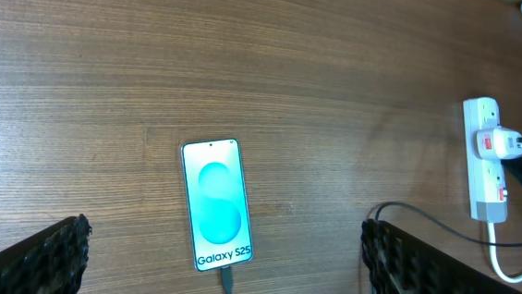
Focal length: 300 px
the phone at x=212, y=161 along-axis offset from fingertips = 225 millimeters
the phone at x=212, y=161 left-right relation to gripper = left
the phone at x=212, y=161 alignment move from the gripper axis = left by 20 millimeters; down by 115 millimeters
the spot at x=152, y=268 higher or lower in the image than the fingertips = lower
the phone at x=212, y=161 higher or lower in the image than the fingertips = higher
